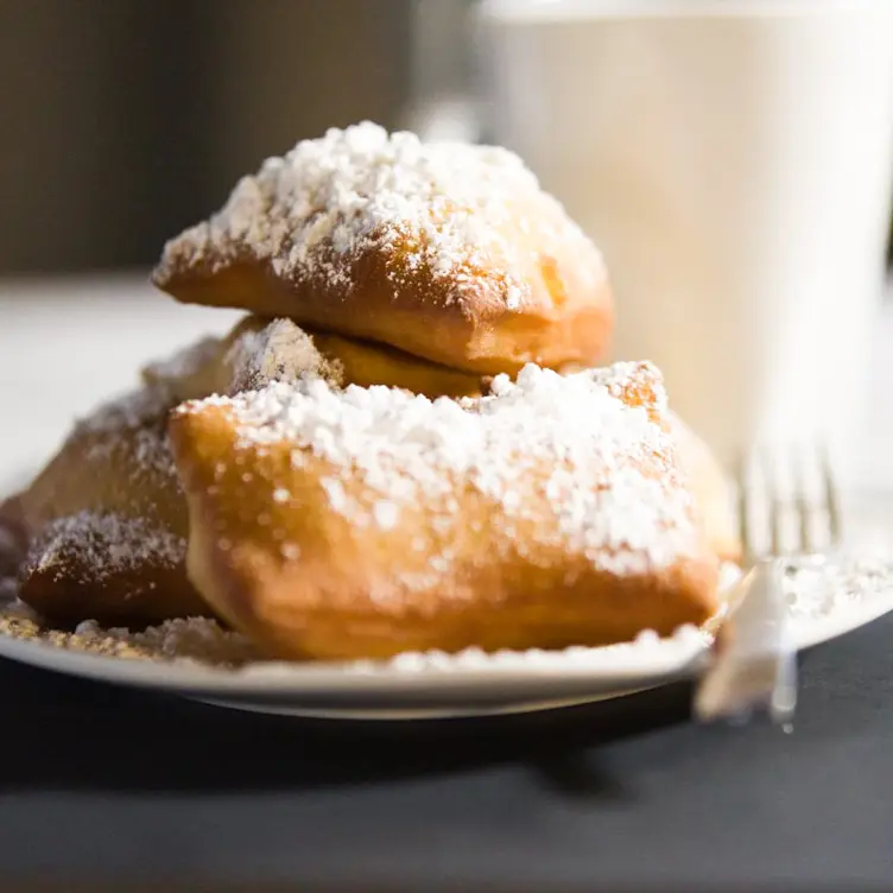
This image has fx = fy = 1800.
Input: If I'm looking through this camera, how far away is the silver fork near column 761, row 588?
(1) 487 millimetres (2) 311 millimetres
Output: 2
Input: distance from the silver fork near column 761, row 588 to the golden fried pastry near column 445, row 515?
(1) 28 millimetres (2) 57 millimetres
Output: 2
